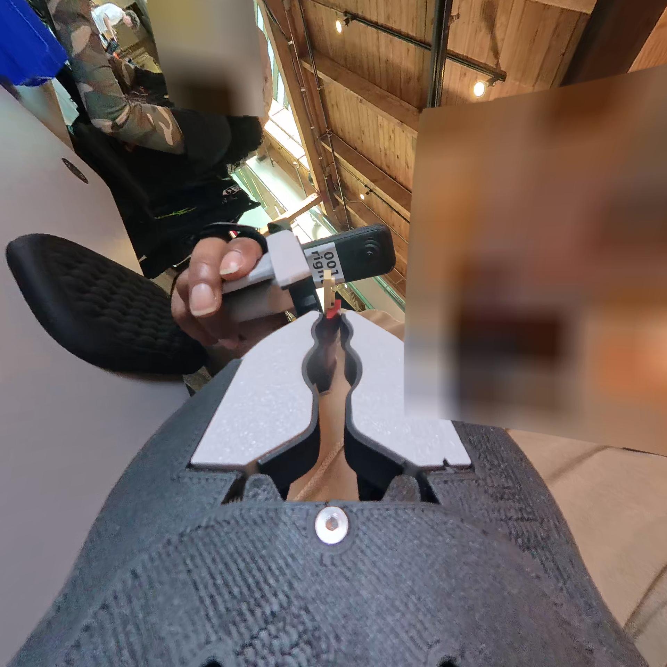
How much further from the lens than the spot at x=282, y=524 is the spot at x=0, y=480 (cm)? Roughly 6.6 cm
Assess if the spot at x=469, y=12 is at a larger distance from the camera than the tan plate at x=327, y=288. Yes
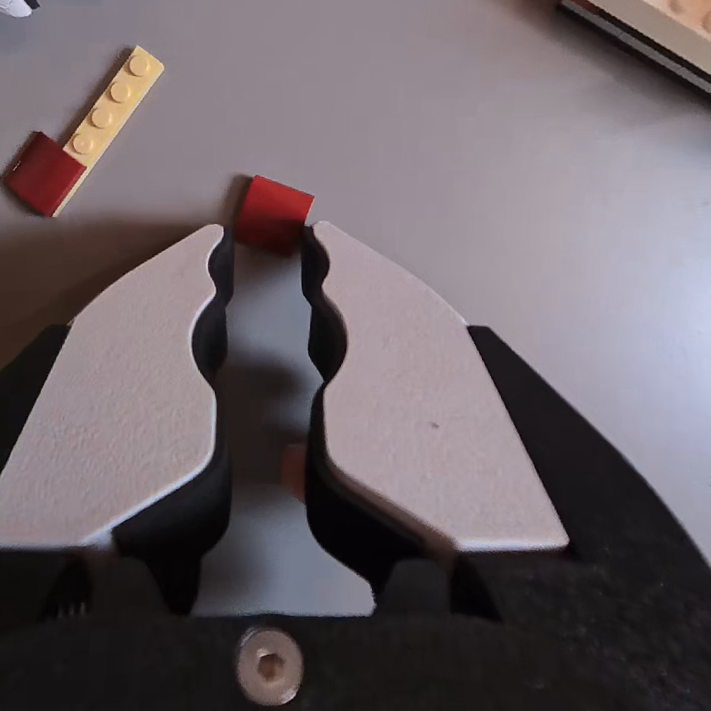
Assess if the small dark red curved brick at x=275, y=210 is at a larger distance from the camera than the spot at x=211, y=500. Yes
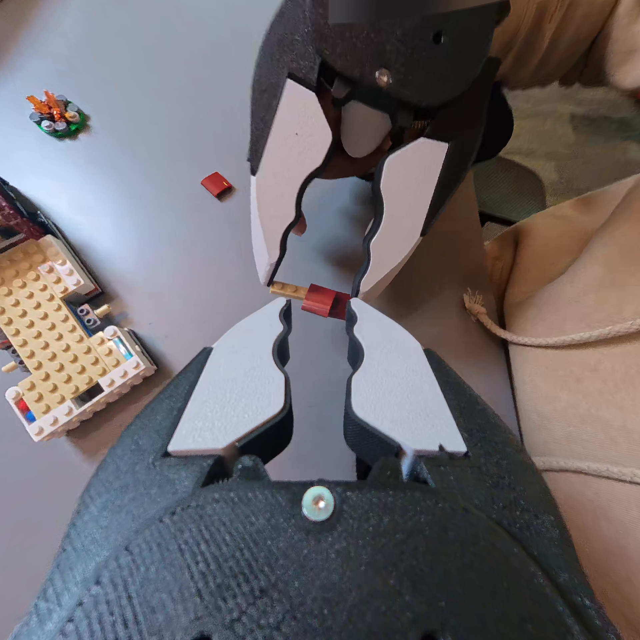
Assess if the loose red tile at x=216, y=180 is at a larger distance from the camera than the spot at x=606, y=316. Yes
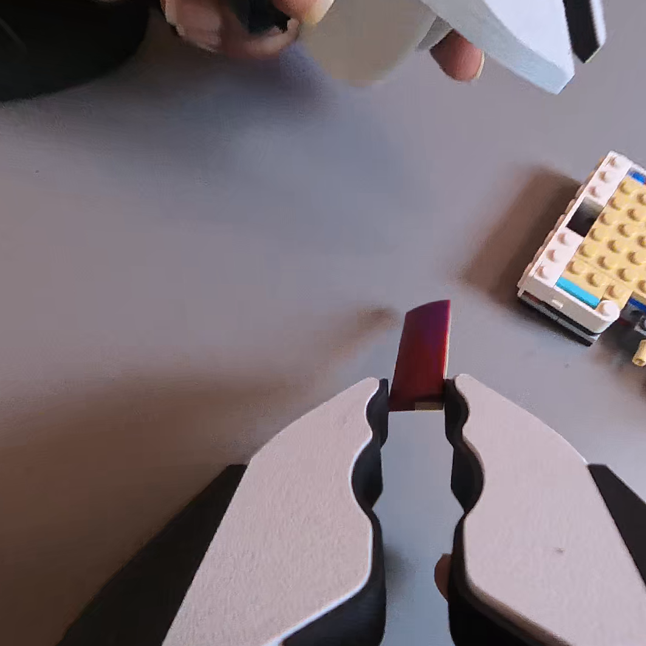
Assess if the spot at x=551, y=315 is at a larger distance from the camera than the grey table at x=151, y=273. No
